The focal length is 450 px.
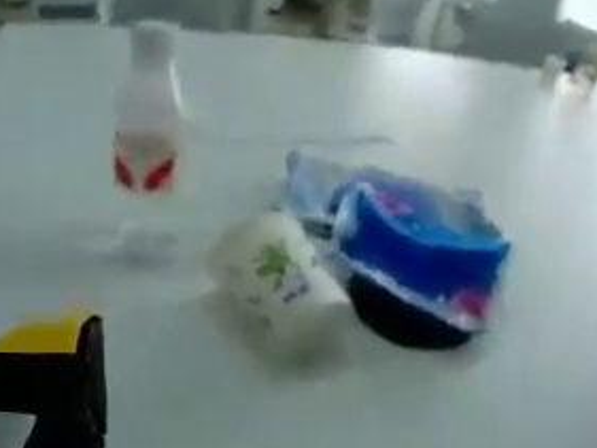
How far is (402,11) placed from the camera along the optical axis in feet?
9.091

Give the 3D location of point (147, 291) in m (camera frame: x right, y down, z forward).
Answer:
(-0.110, 0.053, 0.319)

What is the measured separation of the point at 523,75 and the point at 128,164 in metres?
1.286

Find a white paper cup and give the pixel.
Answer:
[275,281]

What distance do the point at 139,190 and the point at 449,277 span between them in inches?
9.22

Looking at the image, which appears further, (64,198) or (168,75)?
(64,198)

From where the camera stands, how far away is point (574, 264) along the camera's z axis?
1.354 ft

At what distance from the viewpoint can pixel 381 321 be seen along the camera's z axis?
1.073 feet

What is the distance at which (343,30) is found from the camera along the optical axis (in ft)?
9.472

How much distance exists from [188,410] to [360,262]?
16.1 centimetres

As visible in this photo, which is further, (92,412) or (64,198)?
(64,198)

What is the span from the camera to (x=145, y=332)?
289mm

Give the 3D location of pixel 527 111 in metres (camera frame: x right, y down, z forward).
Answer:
(0.500, -0.230, 0.870)

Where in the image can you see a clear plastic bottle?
(145, 132)

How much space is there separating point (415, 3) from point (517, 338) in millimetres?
2948

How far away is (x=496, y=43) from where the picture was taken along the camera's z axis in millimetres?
2799

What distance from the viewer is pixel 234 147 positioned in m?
0.528

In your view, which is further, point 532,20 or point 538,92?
point 532,20

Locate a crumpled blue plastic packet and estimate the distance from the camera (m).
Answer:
(408, 249), 0.331 m

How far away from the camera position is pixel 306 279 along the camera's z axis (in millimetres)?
276
